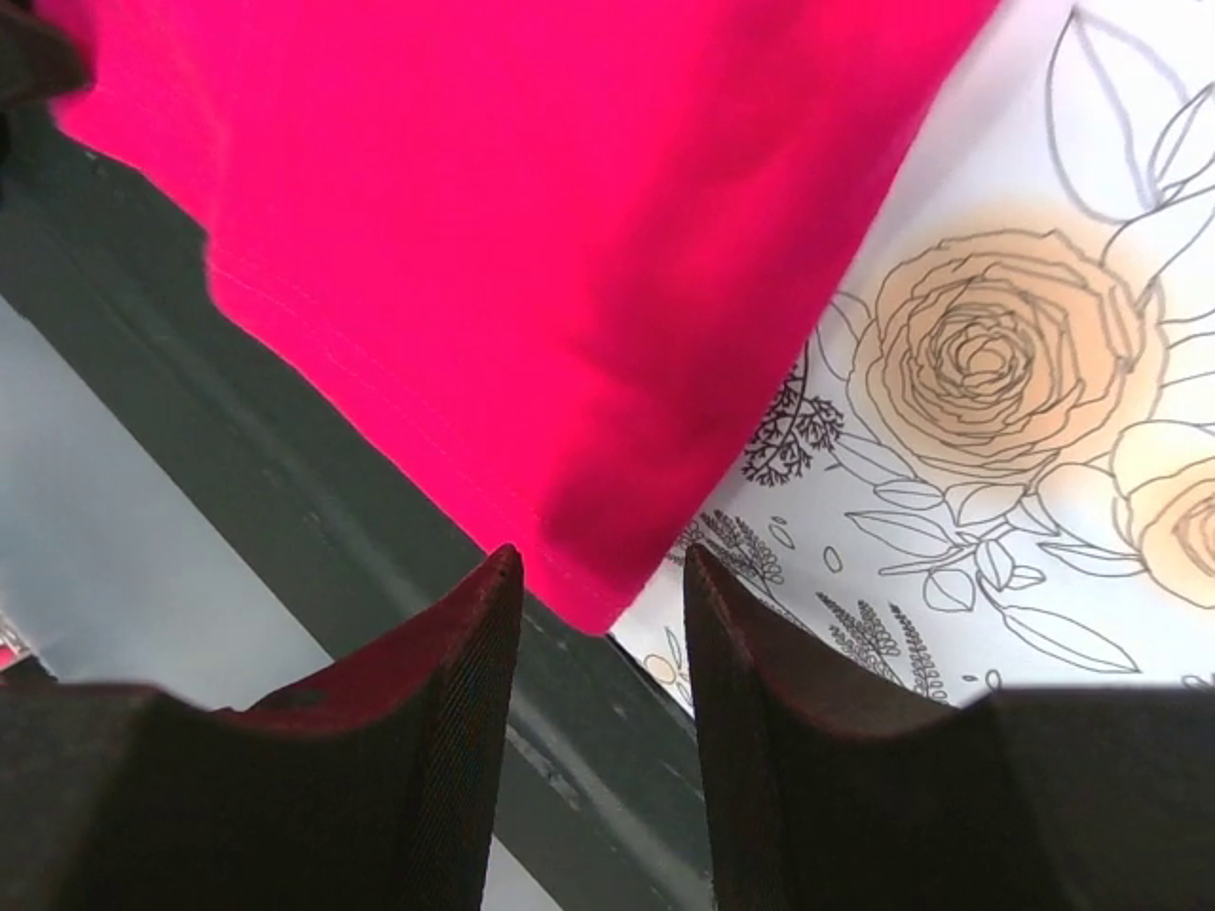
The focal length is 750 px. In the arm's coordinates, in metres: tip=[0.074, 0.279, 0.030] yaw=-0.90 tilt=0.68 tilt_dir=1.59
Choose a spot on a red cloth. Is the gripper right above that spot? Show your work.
Red cloth: pixel (545, 236)
Where the gripper would land: (627, 537)
Offset right in the image ≈ -0.017 m
Offset up in the image ≈ 0.061 m
Image right, in the arm's axes = (cos(yaw), sin(yaw)) = (cos(-0.90), sin(-0.90)) = (0.622, -0.783)
Image up, in the arm's axes = (-sin(yaw), cos(yaw)) = (0.783, 0.622)
Move = offset right × image right + offset up × image up = -0.017 × (0.622, -0.783) + 0.061 × (0.783, 0.622) = (0.037, 0.051) m
Target = tip + move = (0.074, 0.279) + (0.037, 0.051) = (0.111, 0.330) m
Length of the move = √(0.037² + 0.051²) = 0.063 m
Lined up (within 0.02 m)? 0.063 ≥ 0.02, so no
